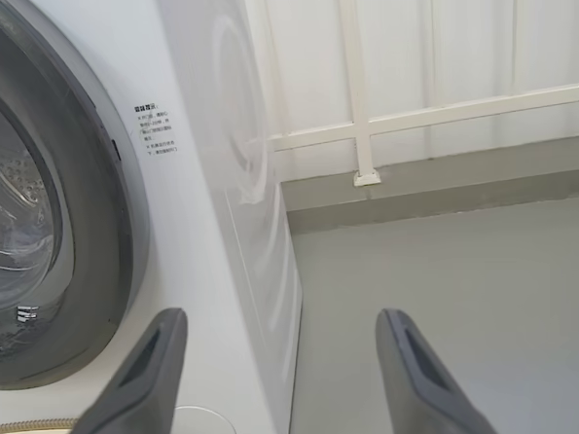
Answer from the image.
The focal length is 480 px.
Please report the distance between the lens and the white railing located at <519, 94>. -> 120.7 centimeters
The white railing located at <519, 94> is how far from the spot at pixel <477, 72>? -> 11.7 centimeters
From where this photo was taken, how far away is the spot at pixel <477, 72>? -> 119.9 centimeters
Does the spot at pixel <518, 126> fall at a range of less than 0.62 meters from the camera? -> no
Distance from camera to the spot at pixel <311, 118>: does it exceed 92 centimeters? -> yes
